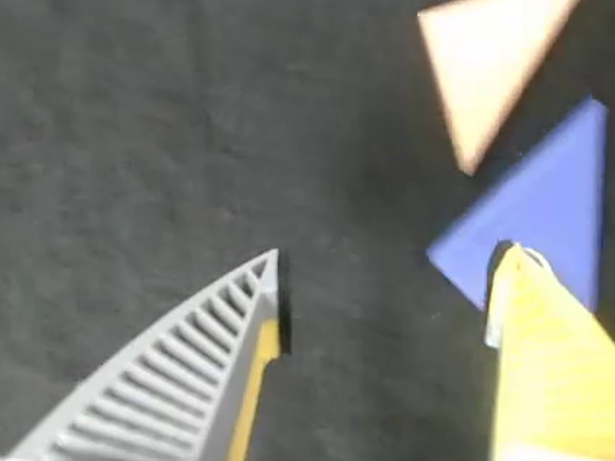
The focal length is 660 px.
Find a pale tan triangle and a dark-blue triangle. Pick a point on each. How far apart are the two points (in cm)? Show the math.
Pale tan triangle: at (496, 48), depth ≈ 13.6 cm
Dark-blue triangle: at (540, 201), depth ≈ 13.9 cm
Difference in the image plane ≈ 3.3 cm
Depth difference = 13.9 - 13.6 = 0.3 cm
Distance = √(difference in the image plane² + depth difference²) = √(3.3² + 0.3²) = 3.3 cm
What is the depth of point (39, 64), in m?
0.150
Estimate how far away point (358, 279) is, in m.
0.148
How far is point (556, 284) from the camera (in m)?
0.114
